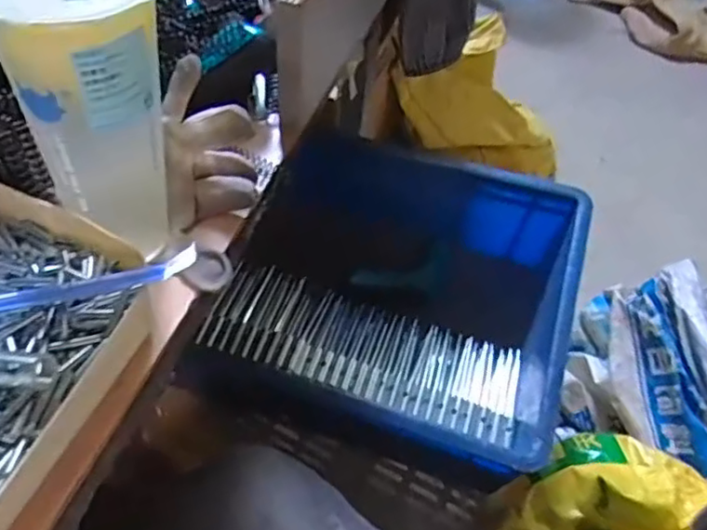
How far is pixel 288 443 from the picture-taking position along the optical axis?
696 mm

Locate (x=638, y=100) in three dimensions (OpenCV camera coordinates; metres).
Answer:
(0.758, -0.438, 1.743)

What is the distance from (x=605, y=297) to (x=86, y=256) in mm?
757

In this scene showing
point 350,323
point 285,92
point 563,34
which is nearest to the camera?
point 285,92

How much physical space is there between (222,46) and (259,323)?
292 mm

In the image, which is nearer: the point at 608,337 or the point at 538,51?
the point at 608,337

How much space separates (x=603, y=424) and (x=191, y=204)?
683mm

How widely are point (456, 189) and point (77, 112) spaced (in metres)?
0.481

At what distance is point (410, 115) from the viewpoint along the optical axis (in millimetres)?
1150

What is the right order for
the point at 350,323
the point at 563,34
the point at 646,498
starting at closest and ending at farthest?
the point at 646,498
the point at 350,323
the point at 563,34

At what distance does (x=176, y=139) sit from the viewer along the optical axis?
41.0cm

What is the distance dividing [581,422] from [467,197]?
38.7 cm

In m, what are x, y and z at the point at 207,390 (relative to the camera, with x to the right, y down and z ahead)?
(-0.161, 0.138, 0.691)

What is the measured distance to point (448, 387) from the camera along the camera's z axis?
644mm

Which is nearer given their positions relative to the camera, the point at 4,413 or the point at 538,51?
the point at 4,413

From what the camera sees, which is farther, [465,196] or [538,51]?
[538,51]

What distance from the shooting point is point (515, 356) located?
0.685 m

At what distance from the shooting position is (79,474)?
322 mm

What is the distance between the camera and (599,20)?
5.853 feet

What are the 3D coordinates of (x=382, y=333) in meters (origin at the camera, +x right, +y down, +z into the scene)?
(0.031, 0.073, 0.685)

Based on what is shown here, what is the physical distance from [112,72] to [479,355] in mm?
500

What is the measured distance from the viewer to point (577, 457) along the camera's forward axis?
0.705 m

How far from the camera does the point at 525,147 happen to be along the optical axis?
4.189 feet
